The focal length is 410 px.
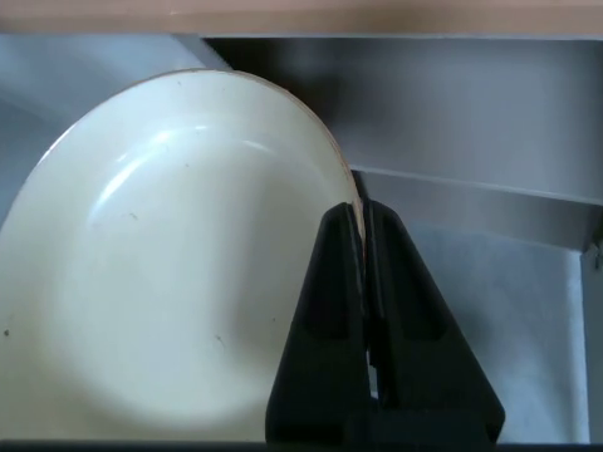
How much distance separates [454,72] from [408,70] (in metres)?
0.06

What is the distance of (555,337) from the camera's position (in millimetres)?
755

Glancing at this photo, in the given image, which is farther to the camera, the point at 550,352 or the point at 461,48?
the point at 550,352

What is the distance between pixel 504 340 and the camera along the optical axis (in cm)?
79.3

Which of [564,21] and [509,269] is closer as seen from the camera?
[564,21]

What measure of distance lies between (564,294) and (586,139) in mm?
437

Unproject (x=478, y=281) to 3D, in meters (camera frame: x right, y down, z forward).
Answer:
(0.370, 0.117, 0.835)

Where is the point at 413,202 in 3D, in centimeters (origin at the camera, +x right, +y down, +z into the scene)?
(22.1, -4.6, 79.0)

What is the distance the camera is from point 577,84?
0.46 meters

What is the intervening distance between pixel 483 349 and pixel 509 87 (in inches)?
21.26

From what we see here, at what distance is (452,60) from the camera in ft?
1.73

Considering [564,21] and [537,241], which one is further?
[537,241]

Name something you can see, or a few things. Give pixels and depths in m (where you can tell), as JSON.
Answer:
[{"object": "tilted plate", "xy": [155, 251]}, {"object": "open cabinet", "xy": [495, 119], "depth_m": 0.492}, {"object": "tabletop", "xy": [304, 13]}]

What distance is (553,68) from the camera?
0.47 meters

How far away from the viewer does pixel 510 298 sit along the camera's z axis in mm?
803

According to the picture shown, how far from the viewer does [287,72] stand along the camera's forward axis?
2.062ft

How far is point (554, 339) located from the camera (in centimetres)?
75.5

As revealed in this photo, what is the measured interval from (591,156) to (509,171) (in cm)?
8.6
